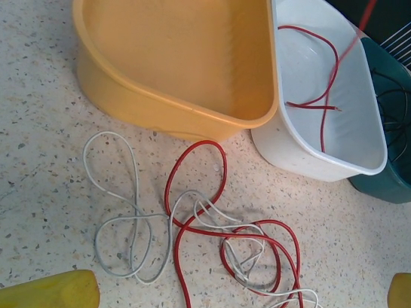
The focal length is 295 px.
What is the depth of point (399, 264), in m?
0.402
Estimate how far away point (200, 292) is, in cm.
22.8
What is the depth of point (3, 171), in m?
0.181
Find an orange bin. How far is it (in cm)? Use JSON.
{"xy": [186, 113], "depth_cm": 20.5}
